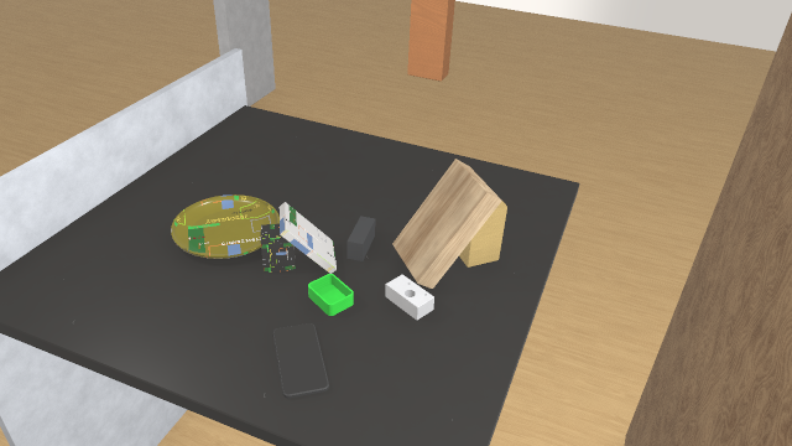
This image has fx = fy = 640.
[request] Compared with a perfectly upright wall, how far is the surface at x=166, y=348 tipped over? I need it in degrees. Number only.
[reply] 90
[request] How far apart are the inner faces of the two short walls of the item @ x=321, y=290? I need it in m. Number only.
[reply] 0.066
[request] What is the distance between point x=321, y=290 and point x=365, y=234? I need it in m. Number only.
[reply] 0.149
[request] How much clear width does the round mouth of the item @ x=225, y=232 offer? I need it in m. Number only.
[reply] 0.206
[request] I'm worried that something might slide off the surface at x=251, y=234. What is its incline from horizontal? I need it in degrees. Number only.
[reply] 0
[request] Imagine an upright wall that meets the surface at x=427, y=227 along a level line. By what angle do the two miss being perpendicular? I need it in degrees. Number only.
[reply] 55
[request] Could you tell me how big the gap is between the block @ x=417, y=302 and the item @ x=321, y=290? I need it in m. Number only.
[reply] 0.060
